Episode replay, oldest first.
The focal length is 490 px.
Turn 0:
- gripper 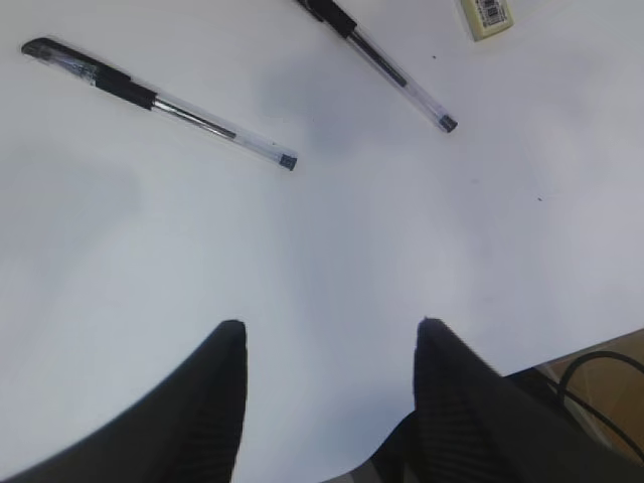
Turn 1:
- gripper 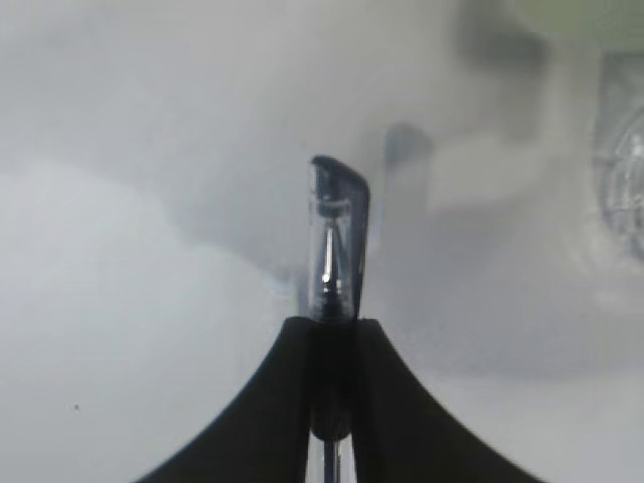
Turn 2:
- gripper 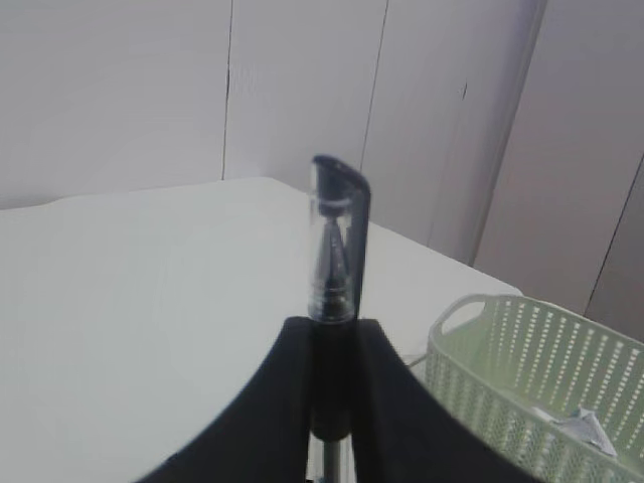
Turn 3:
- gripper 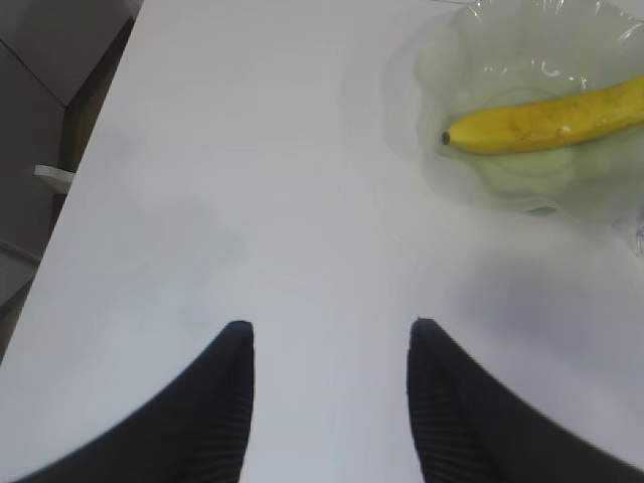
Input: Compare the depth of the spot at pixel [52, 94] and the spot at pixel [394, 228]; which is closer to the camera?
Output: The spot at pixel [394, 228].
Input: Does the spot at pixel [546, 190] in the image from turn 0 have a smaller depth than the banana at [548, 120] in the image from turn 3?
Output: Yes.
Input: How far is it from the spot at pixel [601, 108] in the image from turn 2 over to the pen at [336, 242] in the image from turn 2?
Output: 148.2 centimetres.
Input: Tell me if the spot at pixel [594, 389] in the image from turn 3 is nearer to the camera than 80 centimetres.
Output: Yes.
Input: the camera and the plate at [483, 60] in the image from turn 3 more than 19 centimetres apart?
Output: Yes.
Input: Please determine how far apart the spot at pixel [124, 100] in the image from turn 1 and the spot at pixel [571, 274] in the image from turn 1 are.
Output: 13.5 centimetres.
